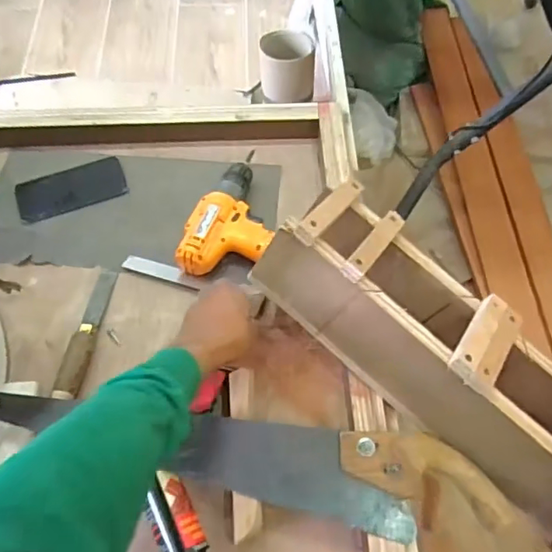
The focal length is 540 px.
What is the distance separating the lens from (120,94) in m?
1.226

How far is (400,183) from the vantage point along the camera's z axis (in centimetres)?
123.9

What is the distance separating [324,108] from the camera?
0.827 m

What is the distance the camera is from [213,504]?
22.93 inches

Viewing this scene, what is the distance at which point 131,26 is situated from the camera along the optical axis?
149.2cm

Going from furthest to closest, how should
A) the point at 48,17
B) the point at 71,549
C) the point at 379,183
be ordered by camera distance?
the point at 48,17
the point at 379,183
the point at 71,549

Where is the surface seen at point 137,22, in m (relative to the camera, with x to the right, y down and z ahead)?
(-0.386, -0.706, 1.493)

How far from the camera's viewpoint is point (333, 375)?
2.183 ft

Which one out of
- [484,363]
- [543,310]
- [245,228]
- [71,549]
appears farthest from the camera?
[543,310]

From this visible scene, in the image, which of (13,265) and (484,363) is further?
(13,265)

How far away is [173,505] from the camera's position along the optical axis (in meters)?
0.550

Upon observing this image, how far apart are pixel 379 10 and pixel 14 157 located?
87.6 cm

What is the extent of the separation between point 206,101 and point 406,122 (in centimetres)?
47.6

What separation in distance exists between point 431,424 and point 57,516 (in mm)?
448

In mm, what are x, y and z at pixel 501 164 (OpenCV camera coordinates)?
(476, -235, 1132)

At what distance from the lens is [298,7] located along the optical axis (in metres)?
1.164

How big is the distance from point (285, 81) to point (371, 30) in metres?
0.305

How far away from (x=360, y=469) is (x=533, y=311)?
2.094ft

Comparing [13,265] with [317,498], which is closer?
[317,498]

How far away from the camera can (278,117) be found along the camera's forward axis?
32.25 inches

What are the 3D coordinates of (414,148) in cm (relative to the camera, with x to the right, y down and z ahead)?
(32.1, -29.7, 124.9)

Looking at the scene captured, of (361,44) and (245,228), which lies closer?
(245,228)

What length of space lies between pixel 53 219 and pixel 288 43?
2.014ft
